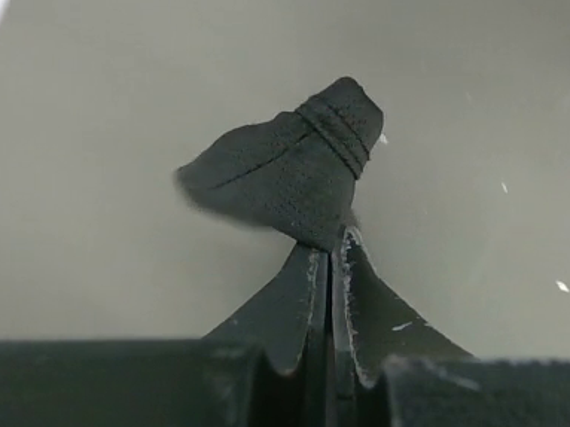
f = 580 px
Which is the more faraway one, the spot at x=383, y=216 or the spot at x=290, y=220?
The spot at x=383, y=216 is further away.
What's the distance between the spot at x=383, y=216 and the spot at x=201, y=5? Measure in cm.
It comes to 25.3 centimetres.
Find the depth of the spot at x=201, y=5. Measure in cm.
Looks like 52.6 centimetres.
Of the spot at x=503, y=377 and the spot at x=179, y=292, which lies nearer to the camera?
The spot at x=503, y=377 is in front.
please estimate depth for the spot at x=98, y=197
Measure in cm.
It's 56.2 centimetres away.
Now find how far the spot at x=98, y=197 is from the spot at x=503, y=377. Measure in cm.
Straight line: 56.2 centimetres.
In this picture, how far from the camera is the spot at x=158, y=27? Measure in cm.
It's about 53.9 centimetres away.
